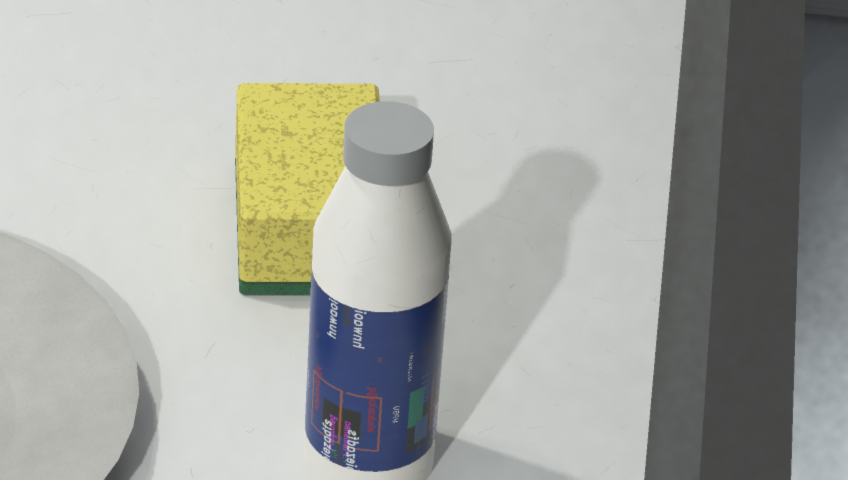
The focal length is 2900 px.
Point 204,137 is how far from the camera?
(1) 361 inches
(2) 48 inches
(3) 184 inches
(4) 93 inches
(2)
Which is nearer to us in this shot, the bottle at 378,304 or point 80,129?
(1) the bottle at 378,304
(2) point 80,129
(1)
Distance of point 149,440 from the lens?
(1) 42 inches
(2) 22 inches
(3) 79 inches
(4) 151 inches
(1)
Tell me how far it is between point 215,32 and the bottle at 378,304.
(1) 3 inches
(2) 6 inches
(3) 12 inches
(3)
Is point 415,465 in front of point 215,32, as seen from the camera?
(1) No
(2) Yes
(2)
